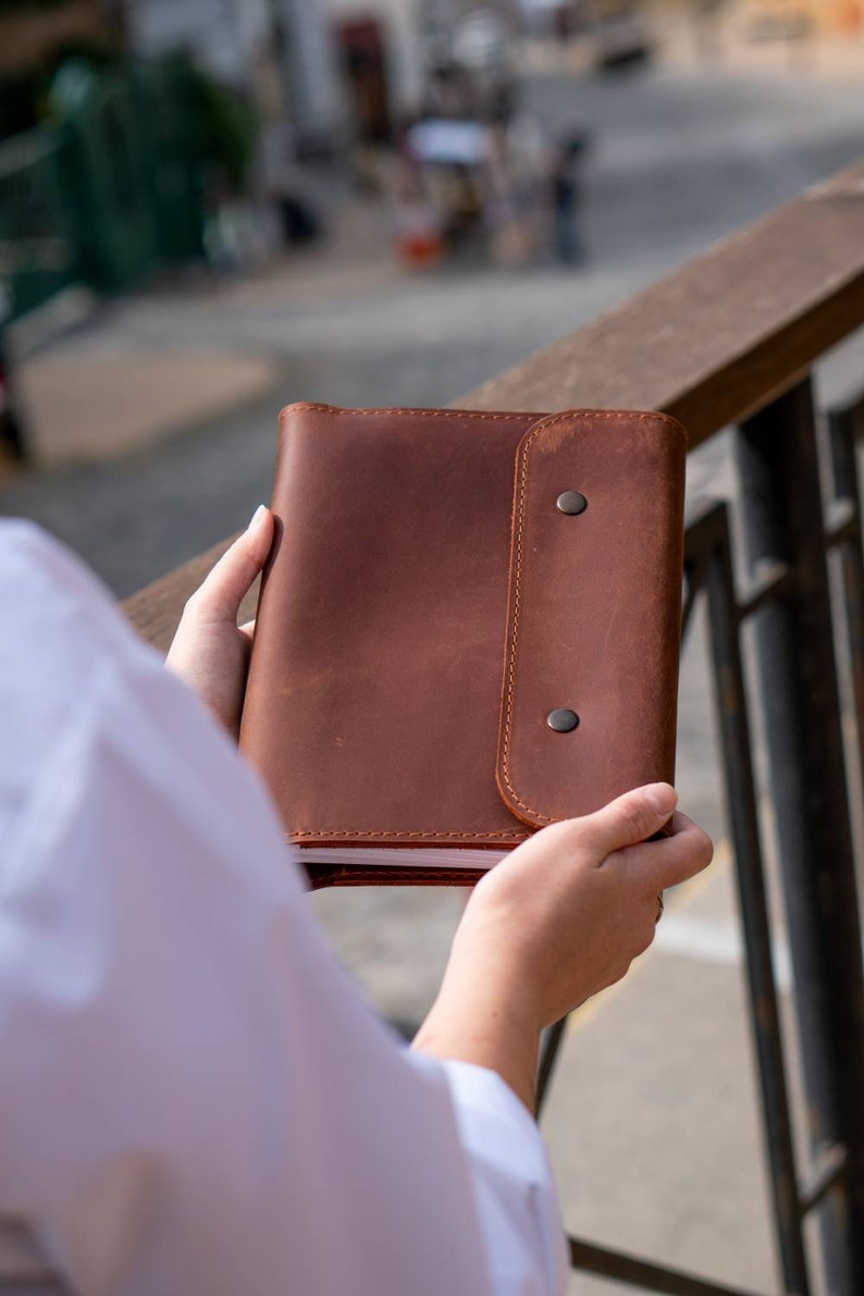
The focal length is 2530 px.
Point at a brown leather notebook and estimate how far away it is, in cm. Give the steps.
Pixel: (463, 630)
Edges: (315, 883), (591, 412)
Span in the image = √((591 - 315)² + (883 - 412)²) = 546 px
Real span ≈ 23.2 cm
Depth = focal length · real span / span in the image = 2530 · 23.2 / 546 = 107.5 cm
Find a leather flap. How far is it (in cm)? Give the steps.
Pixel: (593, 613)
Edges: (570, 815), (609, 411)
Span in the image = √((609 - 570)² + (815 - 411)²) = 406 px
Real span ≈ 17.3 cm
Depth = focal length · real span / span in the image = 2530 · 17.3 / 406 = 107.8 cm
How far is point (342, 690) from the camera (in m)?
1.070
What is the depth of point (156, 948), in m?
0.728
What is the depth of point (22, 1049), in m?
0.712
